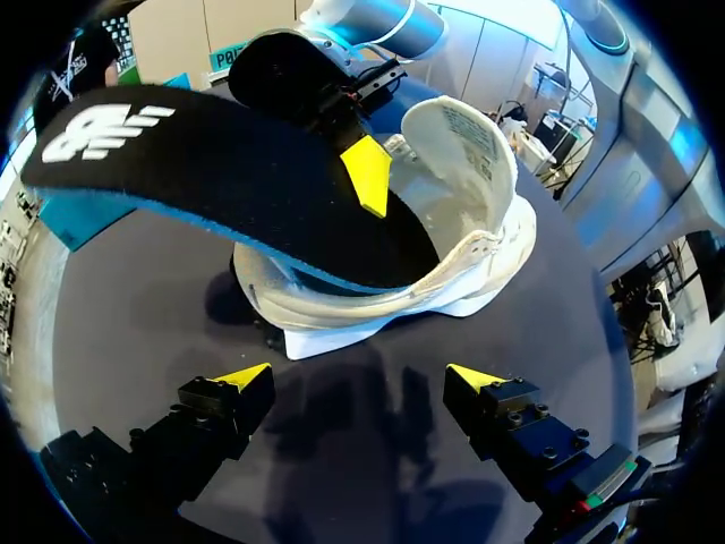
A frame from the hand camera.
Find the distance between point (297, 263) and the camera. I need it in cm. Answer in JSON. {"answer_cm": 7.4}
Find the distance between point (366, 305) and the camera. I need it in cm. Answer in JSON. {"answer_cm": 12.2}
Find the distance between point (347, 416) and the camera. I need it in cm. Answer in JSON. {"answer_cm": 16.4}
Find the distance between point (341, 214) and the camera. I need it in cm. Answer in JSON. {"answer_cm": 9.6}
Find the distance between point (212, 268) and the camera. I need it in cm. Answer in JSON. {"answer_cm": 21.4}
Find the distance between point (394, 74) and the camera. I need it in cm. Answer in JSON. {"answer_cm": 12.1}
